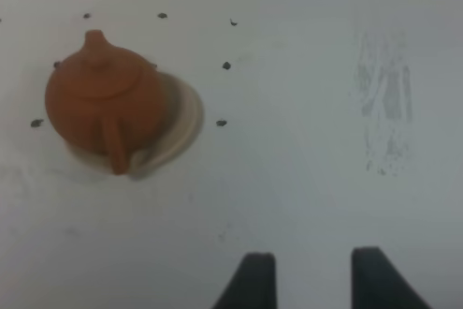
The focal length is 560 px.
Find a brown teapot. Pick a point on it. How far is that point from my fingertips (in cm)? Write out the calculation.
Where the fingertips would meet: pixel (308, 280), depth ≈ 12.0 cm
Brown teapot: pixel (106, 106), depth ≈ 40.7 cm
Ahead = object depth − fingertip depth = 40.7 − 12.0 = 28.7 cm
Right of the fingertips ≈ -13.4 cm
Down from the fingertips ≈ -5.2 cm
Distance = √(ahead² + right² + down²) = √(28.7² + (-13.4)² + (-5.2)²) = 32.1 cm
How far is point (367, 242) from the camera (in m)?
0.40
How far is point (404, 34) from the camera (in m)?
0.54
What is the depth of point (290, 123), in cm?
47.3
